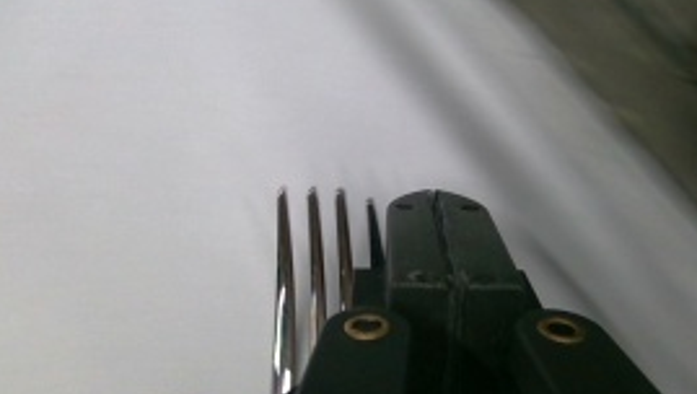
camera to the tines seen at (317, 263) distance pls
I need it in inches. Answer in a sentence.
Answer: I'd say 4.6 inches.
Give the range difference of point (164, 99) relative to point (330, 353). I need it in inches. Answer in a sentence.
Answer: The gap is 2.7 inches.
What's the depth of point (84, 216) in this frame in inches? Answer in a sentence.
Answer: It's about 5.0 inches away.
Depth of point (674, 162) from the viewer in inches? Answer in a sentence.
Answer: Its depth is about 4.4 inches.
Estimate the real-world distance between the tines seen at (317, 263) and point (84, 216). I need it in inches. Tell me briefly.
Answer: Close to 2.1 inches.
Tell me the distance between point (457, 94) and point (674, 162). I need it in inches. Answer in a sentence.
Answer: The distance is about 1.8 inches.
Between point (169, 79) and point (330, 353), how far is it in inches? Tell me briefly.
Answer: Around 3.6 inches, point to point.
